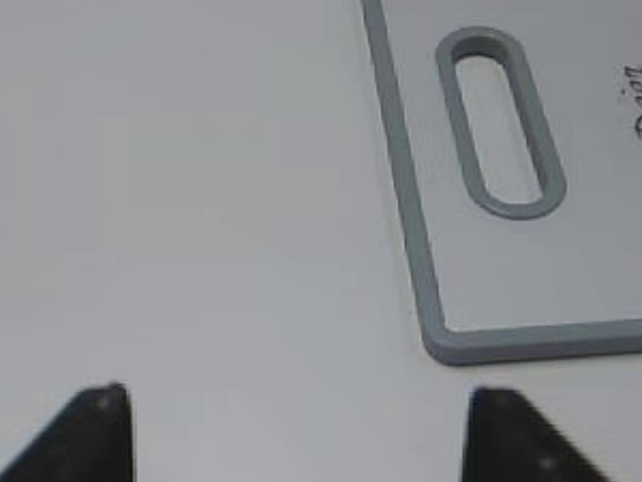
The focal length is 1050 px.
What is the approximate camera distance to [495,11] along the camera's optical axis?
0.492 metres

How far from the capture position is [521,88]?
46.1cm

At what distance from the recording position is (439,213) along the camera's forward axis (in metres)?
0.420

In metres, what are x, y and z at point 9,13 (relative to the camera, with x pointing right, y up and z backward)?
(-0.154, 0.112, -0.509)

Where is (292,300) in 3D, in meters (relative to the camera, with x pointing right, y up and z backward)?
(-0.011, -0.023, -0.404)

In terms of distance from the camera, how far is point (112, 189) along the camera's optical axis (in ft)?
1.440

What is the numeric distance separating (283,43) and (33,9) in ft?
0.418

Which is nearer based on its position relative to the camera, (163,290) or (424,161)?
(163,290)

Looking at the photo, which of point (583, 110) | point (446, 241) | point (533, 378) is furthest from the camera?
point (583, 110)

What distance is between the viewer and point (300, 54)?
0.486 meters

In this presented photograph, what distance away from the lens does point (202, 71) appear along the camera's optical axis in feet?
1.577

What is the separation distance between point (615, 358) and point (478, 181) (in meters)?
0.088

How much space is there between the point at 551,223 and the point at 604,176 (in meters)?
0.034

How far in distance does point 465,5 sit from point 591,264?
0.507ft

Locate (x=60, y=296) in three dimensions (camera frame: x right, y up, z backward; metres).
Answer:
(-0.101, -0.022, -0.407)

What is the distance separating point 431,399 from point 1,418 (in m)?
0.153

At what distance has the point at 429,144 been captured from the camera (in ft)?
1.451

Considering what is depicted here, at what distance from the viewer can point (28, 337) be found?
0.396 metres

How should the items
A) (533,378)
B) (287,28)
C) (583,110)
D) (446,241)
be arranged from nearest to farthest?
1. (533,378)
2. (446,241)
3. (583,110)
4. (287,28)

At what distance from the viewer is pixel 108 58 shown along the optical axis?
48.7cm

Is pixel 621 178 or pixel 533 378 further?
pixel 621 178

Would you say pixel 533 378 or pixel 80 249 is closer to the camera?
pixel 533 378

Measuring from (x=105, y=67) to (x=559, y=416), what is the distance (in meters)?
0.256
